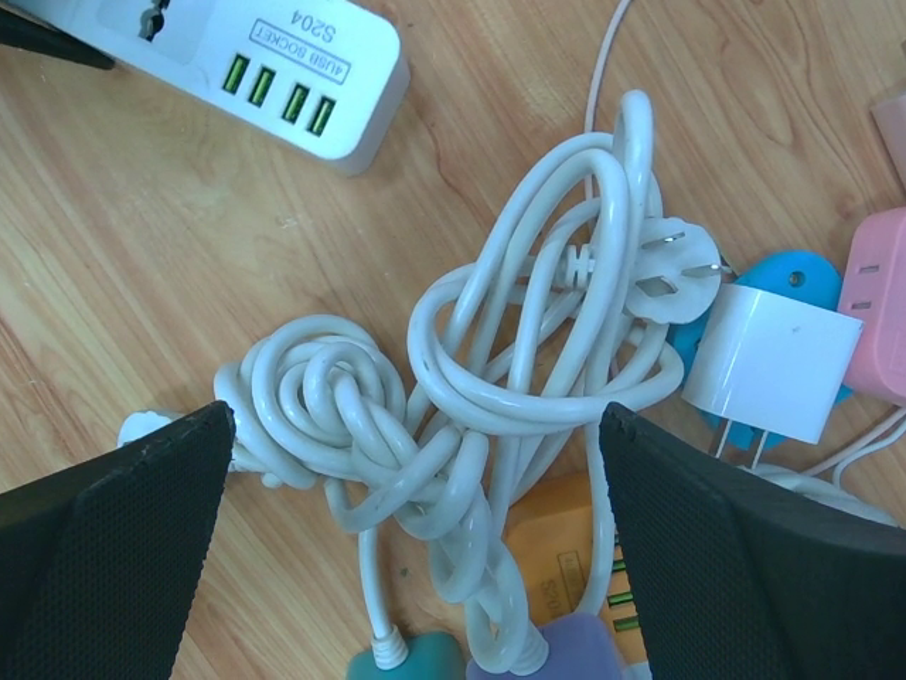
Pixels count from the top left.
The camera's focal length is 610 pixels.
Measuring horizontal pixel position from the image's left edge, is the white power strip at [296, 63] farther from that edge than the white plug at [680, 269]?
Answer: No
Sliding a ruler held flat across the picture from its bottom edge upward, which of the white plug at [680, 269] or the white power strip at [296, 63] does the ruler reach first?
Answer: The white plug
